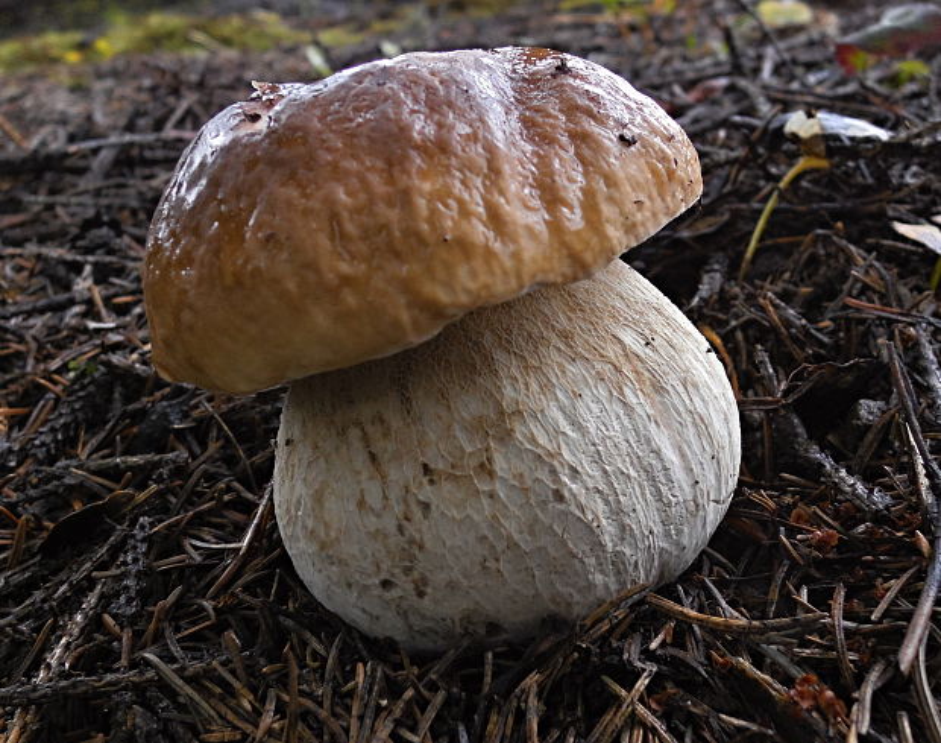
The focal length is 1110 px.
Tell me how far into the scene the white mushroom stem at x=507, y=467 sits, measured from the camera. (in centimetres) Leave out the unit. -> 21.8
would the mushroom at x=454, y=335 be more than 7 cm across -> Yes.
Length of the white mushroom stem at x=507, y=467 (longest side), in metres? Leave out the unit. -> 0.095
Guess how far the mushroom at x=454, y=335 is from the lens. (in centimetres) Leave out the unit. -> 22.7
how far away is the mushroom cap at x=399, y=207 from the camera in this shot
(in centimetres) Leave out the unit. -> 19.3
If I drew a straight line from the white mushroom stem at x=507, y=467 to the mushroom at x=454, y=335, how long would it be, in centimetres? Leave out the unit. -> 2.9
